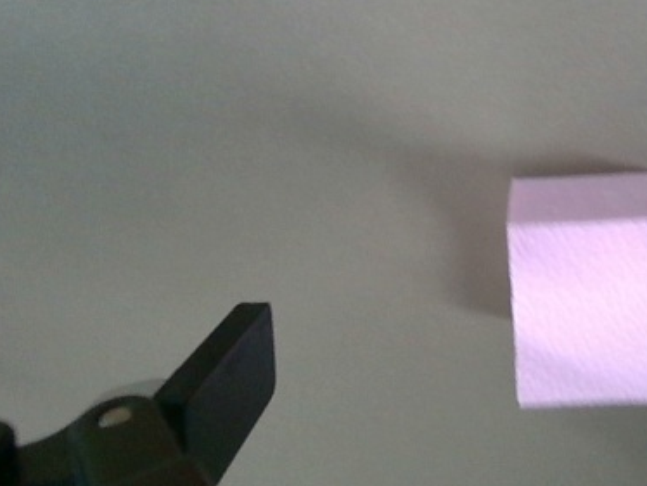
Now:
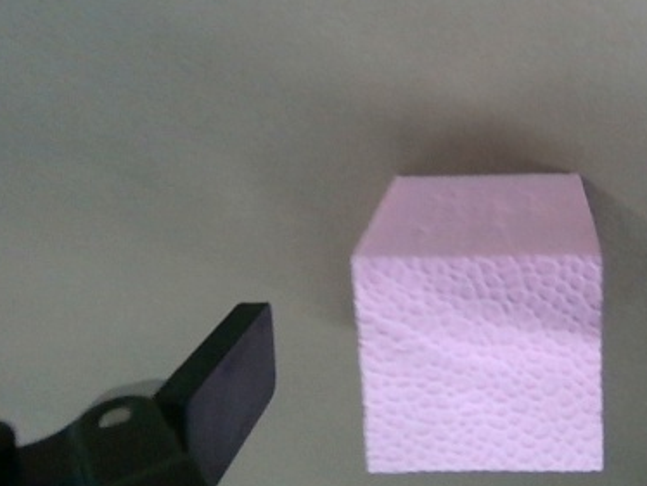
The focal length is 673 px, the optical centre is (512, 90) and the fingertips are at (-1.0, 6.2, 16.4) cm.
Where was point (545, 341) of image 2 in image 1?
out of view
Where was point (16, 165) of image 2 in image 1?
[207, 187]
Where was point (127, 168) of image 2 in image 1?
[296, 184]
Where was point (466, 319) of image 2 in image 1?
[596, 273]
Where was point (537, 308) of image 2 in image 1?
out of view
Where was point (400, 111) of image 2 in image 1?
[516, 125]
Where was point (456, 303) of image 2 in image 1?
[588, 260]
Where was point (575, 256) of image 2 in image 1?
out of view
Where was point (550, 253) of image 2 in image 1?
out of view
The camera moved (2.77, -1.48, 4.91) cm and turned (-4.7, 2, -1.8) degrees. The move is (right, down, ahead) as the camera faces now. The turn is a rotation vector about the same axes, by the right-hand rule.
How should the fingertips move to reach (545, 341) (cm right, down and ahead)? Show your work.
Same point in image 1: out of view, so can't triangulate
Estimated depth ≈ 15.6 cm
Right of the camera = (x - centre x) × depth / focal length = (545 - 512) × 15.6 / 673 = 0.8 cm
Down from the camera = (y - centre y) × depth / focal length = (341 - 90) × 15.6 / 673 = 5.8 cm
Offset = (right, down, depth) - fingertips = (0.8, 5.8, 15.6) - (-1.0, 6.2, 16.4) = (1.8, -0.4, -0.8) cm
Is that point where the fingertips would close? yes
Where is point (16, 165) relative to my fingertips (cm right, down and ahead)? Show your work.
Same point in image 1: (207, 187)
Lens distortion: small
Corrected for the turn = (207, 187) rotated by (4.7, -2, 1.8) degrees = (179, 122)
Parallax in x = 179 - 16 = 163 px
Pixels from centre = 179 - 512 = -333 px
Depth = (focal length × move right - pixels from centre × move ahead) / parallax = (673 × 2.77 - (-333) × 4.91) / 163 = (1864.21 - (-1635.03)) / 163 = 3499.24 / 163 = 21.5 cm
Right of the camera ≈ -16.1 cm
Down from the camera ≈ 2.4 cm
Offset = (right, down, depth) - fingertips = (-16.1, 2.4, 21.5) - (-1.0, 6.2, 16.4) = (-15.1, -3.8, 5.1) cm
Is that point where the fingertips would close? no
